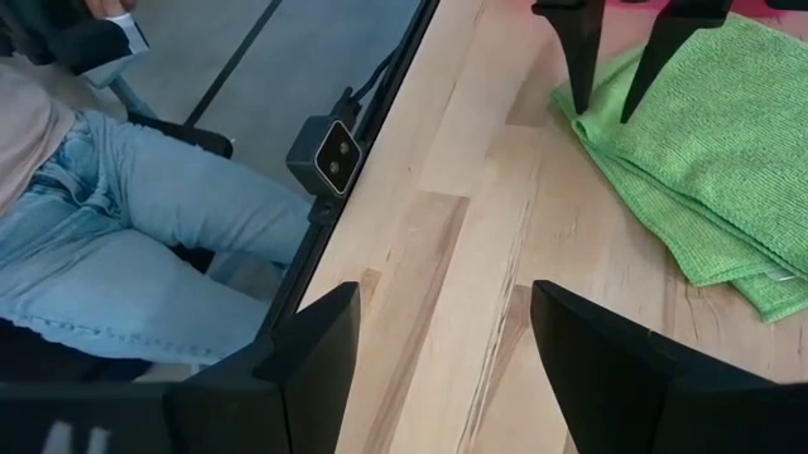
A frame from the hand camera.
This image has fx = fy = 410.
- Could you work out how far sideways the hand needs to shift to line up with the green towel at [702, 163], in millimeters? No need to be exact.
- right: 163mm
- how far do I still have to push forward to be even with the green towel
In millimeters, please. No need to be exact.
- 148mm
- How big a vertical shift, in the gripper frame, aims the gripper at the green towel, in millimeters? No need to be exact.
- up: 6mm
